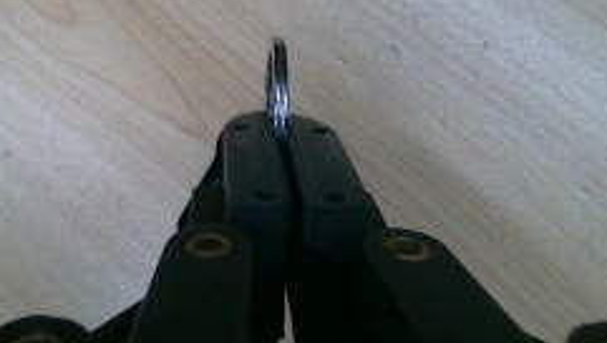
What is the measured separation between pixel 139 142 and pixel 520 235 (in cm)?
10.0

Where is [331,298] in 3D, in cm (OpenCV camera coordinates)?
(0.4, 1.8, 8.1)

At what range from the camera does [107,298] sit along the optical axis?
0.143m

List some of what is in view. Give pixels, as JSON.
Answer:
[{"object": "metal ring", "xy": [278, 87]}]

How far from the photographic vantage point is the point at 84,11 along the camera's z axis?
0.142 m

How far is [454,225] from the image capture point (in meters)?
0.146

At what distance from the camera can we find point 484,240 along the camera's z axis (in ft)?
0.479

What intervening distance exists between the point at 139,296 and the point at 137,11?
7.7 cm

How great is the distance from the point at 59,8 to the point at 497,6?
11.6 centimetres

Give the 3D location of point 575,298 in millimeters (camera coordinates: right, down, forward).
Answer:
(66, 31, 146)

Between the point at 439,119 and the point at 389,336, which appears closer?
the point at 389,336

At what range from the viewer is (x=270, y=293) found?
0.079 metres

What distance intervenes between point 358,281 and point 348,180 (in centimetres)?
1.7

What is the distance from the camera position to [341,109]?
144 mm

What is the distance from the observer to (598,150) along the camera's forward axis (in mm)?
146

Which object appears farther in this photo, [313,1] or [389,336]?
[313,1]

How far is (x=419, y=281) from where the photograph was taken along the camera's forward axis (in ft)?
0.227

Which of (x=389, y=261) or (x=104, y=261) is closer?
(x=389, y=261)
